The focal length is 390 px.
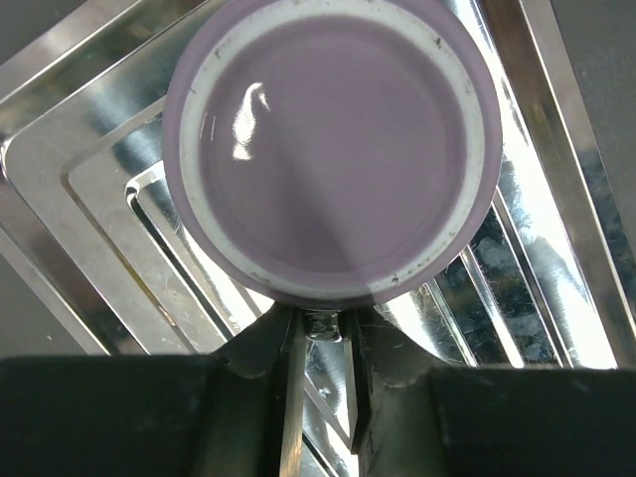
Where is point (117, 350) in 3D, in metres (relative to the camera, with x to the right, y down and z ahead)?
(-0.110, 0.059, 0.206)

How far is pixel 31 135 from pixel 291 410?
178 millimetres

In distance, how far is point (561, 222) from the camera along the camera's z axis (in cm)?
17.9

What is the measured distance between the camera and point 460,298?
196 millimetres

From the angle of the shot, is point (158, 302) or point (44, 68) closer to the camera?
point (44, 68)

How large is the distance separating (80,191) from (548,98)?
0.212 m

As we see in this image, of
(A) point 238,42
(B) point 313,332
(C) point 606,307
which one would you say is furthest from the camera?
(C) point 606,307

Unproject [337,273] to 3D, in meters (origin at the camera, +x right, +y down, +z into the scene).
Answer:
(0.004, 0.009, 0.101)

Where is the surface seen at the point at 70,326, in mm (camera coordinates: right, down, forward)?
(-130, 45, 198)

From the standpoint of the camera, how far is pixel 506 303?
0.196 metres

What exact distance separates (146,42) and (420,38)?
0.415 ft

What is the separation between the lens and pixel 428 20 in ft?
0.273

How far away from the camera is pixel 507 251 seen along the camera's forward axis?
0.186 m

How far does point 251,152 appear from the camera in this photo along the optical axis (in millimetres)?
95

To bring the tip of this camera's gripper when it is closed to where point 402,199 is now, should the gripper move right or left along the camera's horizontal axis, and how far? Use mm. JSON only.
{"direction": "right", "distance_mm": 19}

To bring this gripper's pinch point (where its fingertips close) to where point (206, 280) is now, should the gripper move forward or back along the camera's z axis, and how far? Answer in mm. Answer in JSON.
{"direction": "forward", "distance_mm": 47}

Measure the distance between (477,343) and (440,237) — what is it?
13.2 centimetres

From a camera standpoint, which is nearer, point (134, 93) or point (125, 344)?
point (134, 93)

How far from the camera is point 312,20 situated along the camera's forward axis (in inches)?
3.35

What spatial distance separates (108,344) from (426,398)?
0.702 feet

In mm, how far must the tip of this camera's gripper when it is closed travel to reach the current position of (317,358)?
76

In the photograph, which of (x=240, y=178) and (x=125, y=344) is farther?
(x=125, y=344)

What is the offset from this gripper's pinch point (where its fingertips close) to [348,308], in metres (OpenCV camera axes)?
(0.006, 0.000, -0.044)

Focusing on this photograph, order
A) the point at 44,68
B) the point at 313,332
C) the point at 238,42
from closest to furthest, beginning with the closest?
the point at 238,42, the point at 313,332, the point at 44,68

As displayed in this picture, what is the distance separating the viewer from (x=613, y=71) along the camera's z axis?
0.160 metres

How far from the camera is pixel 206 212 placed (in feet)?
0.314
